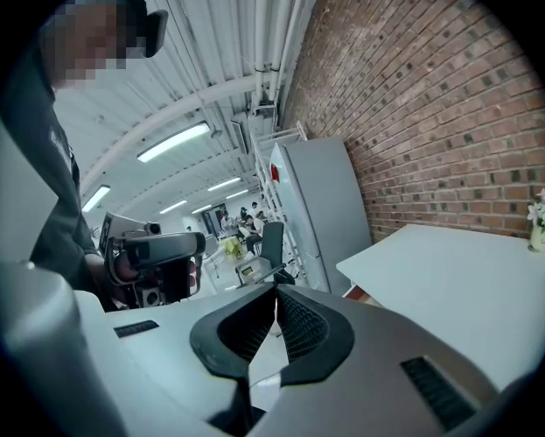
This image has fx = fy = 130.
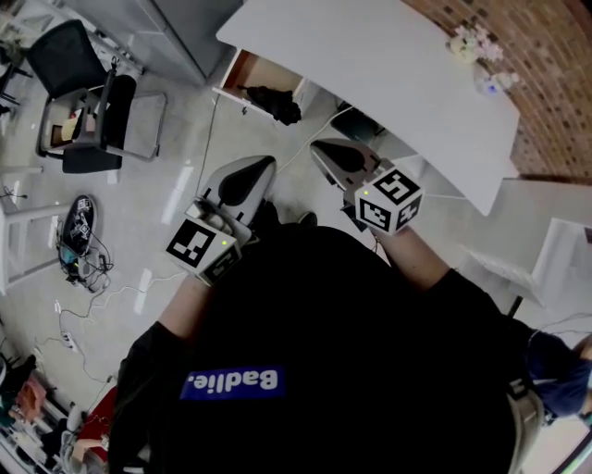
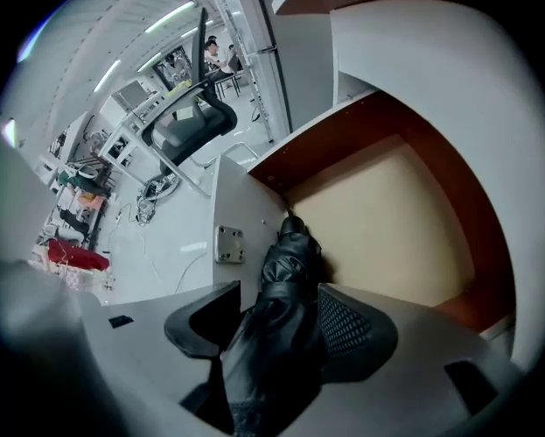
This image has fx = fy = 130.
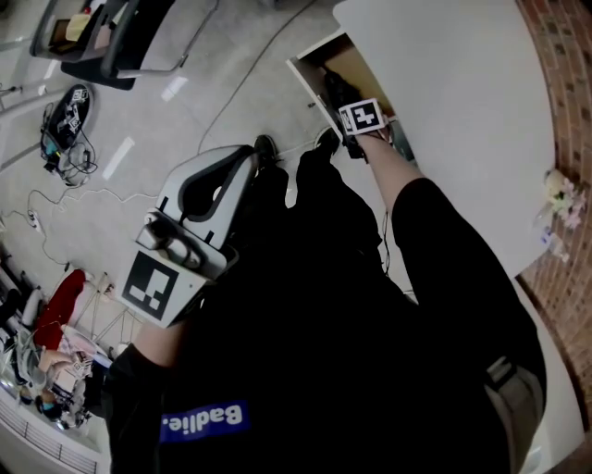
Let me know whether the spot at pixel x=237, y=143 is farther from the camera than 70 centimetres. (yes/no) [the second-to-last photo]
Yes
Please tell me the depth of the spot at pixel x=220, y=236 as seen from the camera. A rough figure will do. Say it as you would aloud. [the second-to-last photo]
Thirteen centimetres
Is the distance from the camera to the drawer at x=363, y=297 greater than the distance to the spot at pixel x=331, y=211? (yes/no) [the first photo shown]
No
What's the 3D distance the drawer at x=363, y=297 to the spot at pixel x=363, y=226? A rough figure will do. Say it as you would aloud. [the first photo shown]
Fifty-nine centimetres
